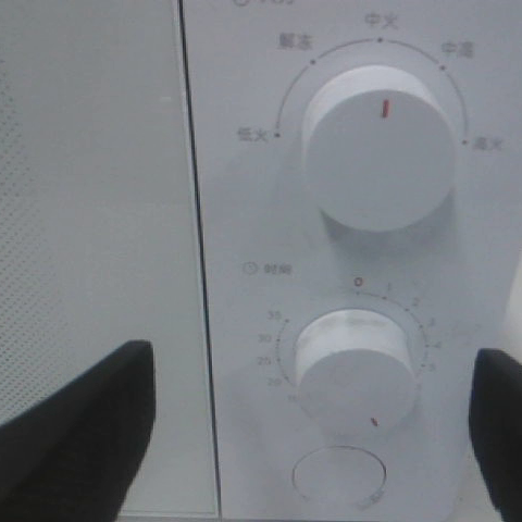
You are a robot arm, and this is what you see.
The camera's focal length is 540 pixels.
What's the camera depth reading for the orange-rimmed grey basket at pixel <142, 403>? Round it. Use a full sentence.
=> I don't see the orange-rimmed grey basket anywhere in the frame.
How far is the round push button at pixel <339, 474> from where the picture was taken? A rough figure will do. Use a full sentence.
=> From the lens, the round push button at pixel <339, 474> is about 207 mm away.
